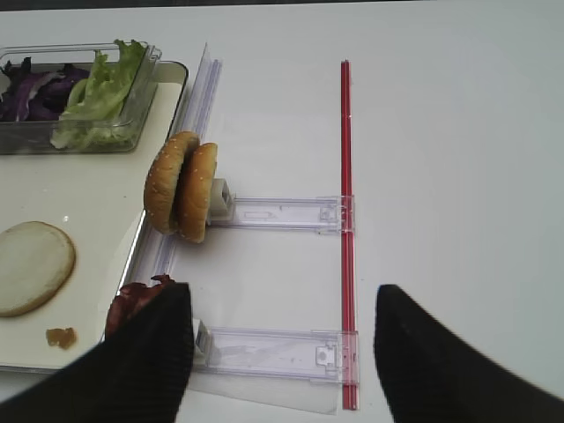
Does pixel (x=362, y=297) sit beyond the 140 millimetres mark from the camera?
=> yes
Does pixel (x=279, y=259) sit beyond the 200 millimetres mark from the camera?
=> yes
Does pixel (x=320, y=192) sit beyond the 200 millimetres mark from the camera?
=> yes
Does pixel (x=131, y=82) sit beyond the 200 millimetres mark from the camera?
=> yes
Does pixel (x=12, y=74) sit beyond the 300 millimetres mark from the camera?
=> yes
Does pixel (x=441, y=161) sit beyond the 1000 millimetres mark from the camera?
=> no
